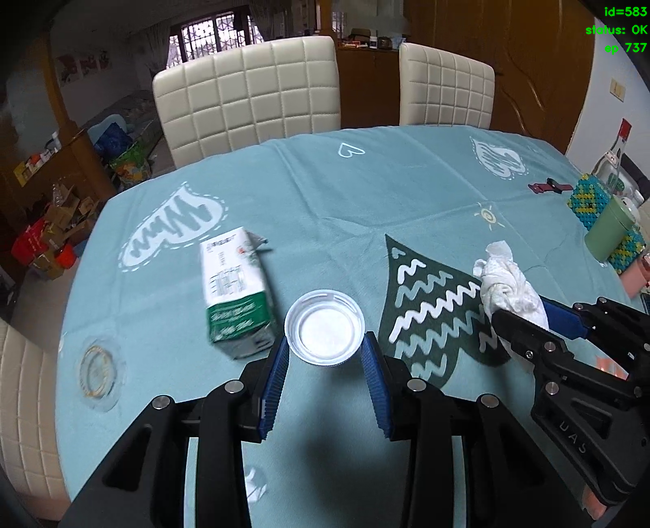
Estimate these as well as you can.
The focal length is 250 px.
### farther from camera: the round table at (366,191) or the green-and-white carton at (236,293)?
round table

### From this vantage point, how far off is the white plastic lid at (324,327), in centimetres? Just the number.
12.6

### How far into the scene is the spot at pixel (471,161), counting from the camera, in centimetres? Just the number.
35.7

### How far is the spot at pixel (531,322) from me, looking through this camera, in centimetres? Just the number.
10.0

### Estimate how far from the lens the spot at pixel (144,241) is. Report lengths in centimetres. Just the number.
26.5

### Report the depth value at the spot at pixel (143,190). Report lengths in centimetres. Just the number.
34.2

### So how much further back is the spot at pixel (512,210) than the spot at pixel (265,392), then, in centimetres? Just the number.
20.8

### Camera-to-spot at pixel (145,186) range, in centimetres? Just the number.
35.2

